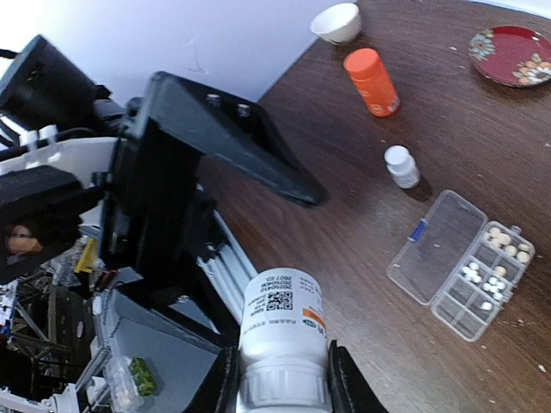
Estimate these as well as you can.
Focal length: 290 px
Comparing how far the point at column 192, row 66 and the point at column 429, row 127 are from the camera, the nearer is the point at column 429, row 127.
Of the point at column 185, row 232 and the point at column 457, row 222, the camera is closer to the point at column 185, row 232.
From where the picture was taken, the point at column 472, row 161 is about 33 cm away.
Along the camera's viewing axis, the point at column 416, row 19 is 49 cm out.
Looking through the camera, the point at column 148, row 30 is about 52 cm away.
